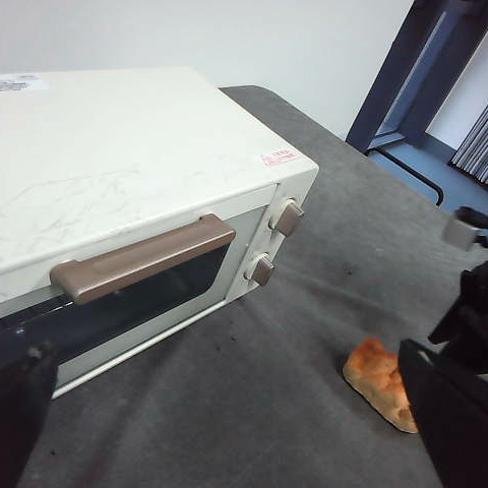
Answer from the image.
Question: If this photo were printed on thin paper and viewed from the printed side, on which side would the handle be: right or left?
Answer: Left.

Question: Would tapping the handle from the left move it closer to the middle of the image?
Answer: Yes.

